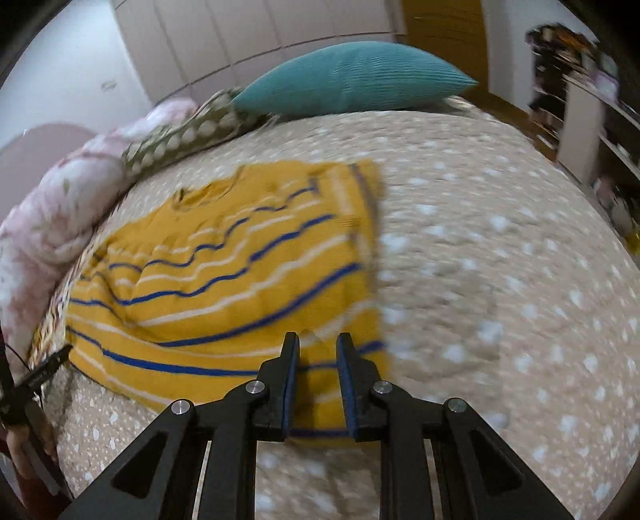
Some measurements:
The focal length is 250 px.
<question>Does this frame include the sweater?</question>
<answer>Yes.</answer>
